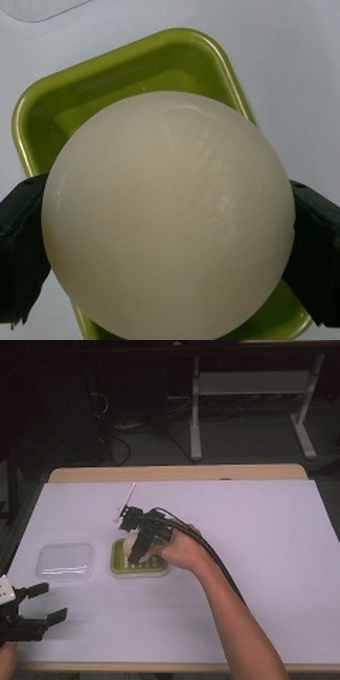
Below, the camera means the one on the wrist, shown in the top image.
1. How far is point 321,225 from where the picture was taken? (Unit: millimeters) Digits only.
76
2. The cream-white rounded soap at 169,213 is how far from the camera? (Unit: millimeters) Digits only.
70
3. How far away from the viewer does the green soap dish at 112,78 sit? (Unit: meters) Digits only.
0.130
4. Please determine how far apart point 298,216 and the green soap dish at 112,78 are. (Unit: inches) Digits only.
3.5
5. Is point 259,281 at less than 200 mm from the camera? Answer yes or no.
Yes
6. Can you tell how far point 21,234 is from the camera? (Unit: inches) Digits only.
2.5
